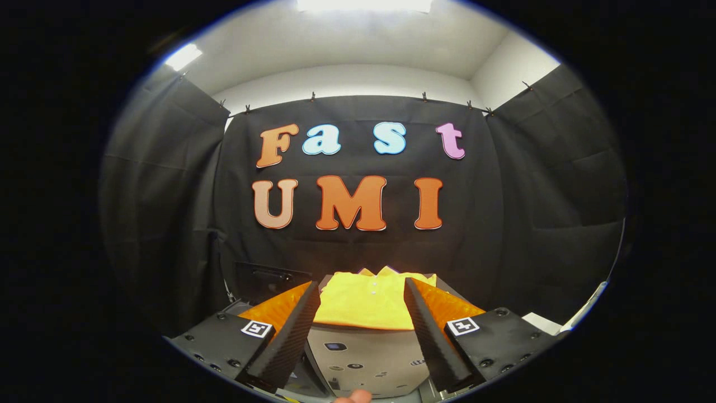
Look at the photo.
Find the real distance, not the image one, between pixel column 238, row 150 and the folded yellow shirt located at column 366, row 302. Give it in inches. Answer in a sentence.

A straight line from pixel column 238, row 150 to the folded yellow shirt located at column 366, row 302 would be 50.3 inches long.

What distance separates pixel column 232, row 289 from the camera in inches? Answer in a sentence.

The distance between the lens and pixel column 232, row 289 is 35.1 inches.

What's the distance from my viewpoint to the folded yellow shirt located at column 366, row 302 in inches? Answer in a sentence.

The folded yellow shirt located at column 366, row 302 lies at roughly 16.5 inches from the camera.

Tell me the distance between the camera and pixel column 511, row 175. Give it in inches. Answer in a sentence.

The image puts pixel column 511, row 175 at a depth of 34.2 inches.

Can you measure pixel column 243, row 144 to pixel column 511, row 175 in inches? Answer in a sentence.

The estimated distance from pixel column 511, row 175 to pixel column 243, row 144 is 71.7 inches.

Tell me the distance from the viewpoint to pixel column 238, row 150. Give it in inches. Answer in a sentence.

The distance from the camera to pixel column 238, row 150 is 39.2 inches.

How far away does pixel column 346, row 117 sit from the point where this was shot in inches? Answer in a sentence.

Looking through the camera, pixel column 346, row 117 is about 40.3 inches away.

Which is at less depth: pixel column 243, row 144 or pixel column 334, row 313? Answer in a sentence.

Of pixel column 243, row 144 and pixel column 334, row 313, the one in front from the camera's view is pixel column 334, row 313.

